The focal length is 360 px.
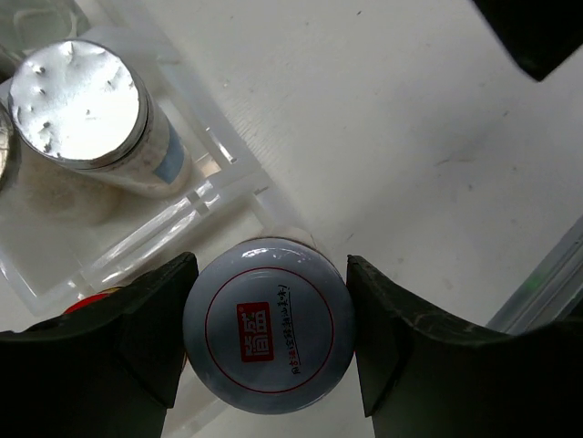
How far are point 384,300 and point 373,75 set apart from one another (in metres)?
0.29

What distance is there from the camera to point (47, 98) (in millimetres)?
154

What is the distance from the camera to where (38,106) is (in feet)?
0.51

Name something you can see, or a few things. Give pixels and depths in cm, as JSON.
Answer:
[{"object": "silver-lidded shaker", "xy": [82, 105], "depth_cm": 15.6}, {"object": "small white-lidded jar", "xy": [269, 324], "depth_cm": 11.0}]

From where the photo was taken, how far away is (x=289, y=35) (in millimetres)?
325

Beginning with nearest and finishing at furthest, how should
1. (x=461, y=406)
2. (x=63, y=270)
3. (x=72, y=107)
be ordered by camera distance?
1. (x=461, y=406)
2. (x=72, y=107)
3. (x=63, y=270)

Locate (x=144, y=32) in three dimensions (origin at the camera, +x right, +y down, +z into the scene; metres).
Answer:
(-0.104, -0.141, 0.263)

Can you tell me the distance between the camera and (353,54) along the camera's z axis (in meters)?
0.33

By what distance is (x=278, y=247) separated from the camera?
11.3 cm

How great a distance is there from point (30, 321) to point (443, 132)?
40.1cm

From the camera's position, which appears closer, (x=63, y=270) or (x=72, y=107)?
(x=72, y=107)

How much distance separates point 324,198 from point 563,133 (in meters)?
0.26

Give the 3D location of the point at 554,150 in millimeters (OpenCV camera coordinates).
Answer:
(270, -72, 354)

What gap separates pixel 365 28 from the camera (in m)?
0.33

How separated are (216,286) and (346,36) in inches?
11.95

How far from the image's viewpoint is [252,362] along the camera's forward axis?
11.0 cm

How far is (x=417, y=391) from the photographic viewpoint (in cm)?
6.8
